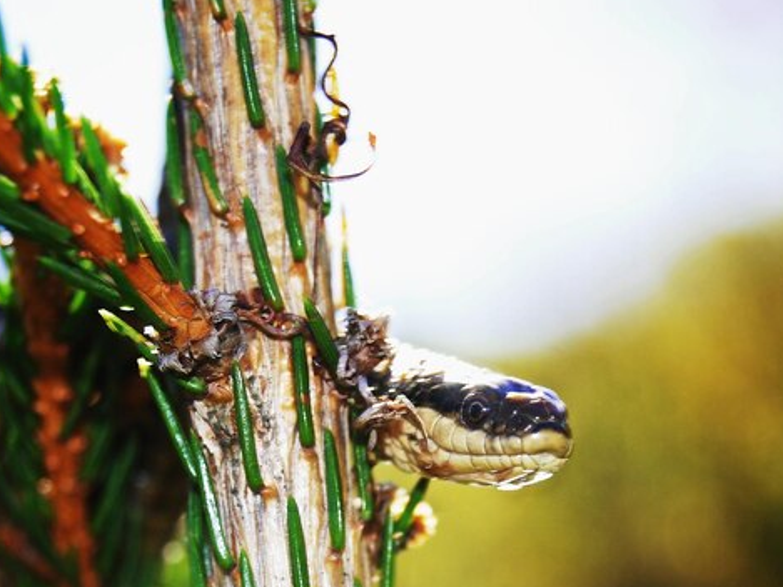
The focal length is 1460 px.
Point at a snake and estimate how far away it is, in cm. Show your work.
Pixel: (449, 412)
Edges: (339, 362), (563, 464)
Span in the image = √((563 − 339)² + (464 − 362)²) = 246 px
Real span ≈ 2.9 cm
Distance = focal length × real span / span in the image = 1460 × 2.9 / 246 = 17.2 cm
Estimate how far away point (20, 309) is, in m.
0.190
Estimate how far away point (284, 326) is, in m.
0.155
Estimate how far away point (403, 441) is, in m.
0.172
